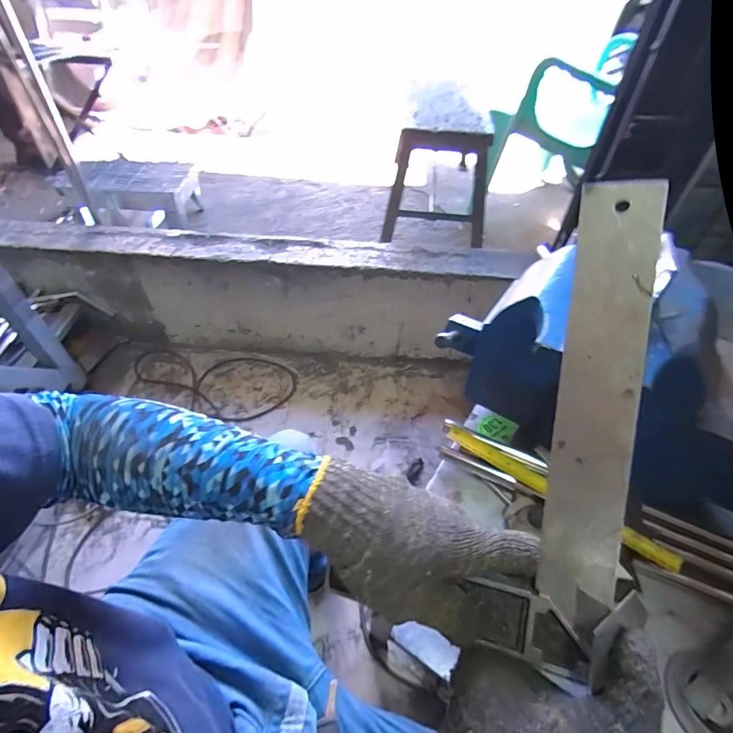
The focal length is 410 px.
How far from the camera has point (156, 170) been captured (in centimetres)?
137.8

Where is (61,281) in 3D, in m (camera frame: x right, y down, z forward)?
(-0.918, -0.255, 1.247)

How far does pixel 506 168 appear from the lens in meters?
1.485

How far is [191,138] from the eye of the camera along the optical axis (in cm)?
202.8

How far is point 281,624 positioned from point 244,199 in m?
1.547

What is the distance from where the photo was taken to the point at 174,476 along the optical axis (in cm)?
28.9

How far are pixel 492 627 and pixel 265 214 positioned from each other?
1.541 metres

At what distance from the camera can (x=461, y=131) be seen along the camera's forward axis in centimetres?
108.2

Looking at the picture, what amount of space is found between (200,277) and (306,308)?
31.1cm

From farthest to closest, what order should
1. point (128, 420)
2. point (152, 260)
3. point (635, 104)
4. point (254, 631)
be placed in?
point (152, 260)
point (635, 104)
point (254, 631)
point (128, 420)

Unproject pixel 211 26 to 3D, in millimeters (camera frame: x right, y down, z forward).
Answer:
(-694, -1526, 1854)

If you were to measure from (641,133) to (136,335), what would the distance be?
4.973 ft

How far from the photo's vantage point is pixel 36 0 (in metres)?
1.509

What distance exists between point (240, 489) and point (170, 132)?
227.5 cm

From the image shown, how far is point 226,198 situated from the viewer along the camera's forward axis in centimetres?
161.8

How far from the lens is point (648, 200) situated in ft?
0.781

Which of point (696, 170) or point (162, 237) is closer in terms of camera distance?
point (696, 170)

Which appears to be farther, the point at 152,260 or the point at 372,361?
the point at 372,361

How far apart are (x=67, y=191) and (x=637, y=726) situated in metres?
1.738

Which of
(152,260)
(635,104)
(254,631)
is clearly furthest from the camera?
(152,260)

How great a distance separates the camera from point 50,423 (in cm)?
28.6

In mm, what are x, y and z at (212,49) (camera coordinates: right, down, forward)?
(-631, -1303, 1698)
